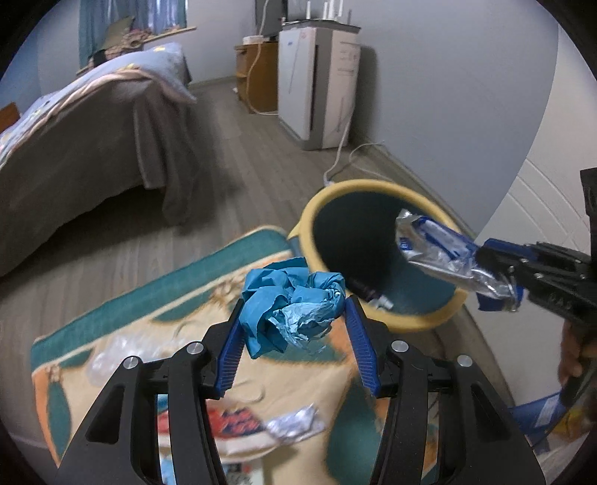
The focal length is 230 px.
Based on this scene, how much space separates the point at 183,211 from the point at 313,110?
2.092ft

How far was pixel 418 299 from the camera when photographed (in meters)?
0.395

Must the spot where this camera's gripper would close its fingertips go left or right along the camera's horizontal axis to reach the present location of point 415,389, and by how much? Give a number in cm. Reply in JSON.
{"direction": "right", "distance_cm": 3.3}

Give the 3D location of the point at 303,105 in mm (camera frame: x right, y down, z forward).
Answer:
(21, -587, 826)

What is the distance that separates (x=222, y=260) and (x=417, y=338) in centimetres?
45.1

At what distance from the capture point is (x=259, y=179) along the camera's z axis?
0.808 metres

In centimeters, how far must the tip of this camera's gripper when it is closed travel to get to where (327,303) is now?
3.8

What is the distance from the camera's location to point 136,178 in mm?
518

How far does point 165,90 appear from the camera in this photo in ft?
1.476

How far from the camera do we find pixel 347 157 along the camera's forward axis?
93.6cm

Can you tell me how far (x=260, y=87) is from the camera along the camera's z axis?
118.2cm

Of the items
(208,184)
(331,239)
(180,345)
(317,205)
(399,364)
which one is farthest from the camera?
(208,184)

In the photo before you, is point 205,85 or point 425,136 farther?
point 205,85

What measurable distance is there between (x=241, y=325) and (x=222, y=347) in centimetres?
2.1

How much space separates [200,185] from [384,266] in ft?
2.249

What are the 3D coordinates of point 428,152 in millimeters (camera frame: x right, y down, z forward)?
(451, -326, 660)

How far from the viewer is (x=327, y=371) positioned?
20.2 centimetres

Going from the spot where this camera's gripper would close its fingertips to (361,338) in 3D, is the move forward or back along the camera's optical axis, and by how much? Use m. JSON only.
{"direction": "back", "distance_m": 0.049}

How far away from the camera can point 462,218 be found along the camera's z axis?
0.608 m

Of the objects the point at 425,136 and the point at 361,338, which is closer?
the point at 361,338

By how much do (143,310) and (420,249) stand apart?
1.003 ft

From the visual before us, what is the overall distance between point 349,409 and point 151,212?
0.807m

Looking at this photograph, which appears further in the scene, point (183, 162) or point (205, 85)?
point (205, 85)

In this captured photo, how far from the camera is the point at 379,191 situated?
0.368 metres

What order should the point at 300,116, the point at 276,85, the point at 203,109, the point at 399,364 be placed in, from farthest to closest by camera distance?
the point at 203,109
the point at 276,85
the point at 300,116
the point at 399,364

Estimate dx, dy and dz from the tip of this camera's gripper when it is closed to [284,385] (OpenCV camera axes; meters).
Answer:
(-0.013, 0.101, 0.064)

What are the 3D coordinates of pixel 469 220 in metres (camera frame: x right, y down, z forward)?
(0.545, -0.082, 0.585)
